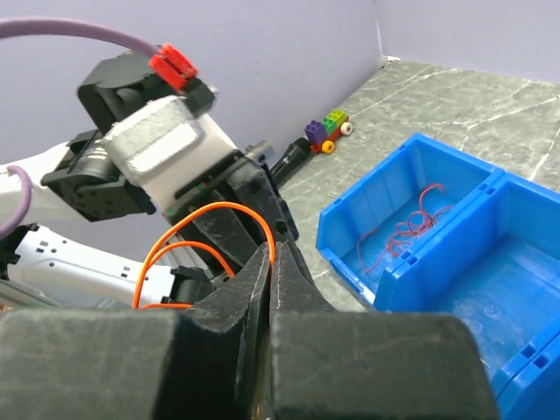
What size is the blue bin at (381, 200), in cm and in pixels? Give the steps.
Actual size ≈ 24.6 cm
Edges: (335, 269), (456, 149)
Size in pixels = √((456 − 335)² + (269 − 149)²) = 170 px
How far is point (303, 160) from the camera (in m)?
0.776
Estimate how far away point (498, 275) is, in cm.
46.4
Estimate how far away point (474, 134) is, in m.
0.637
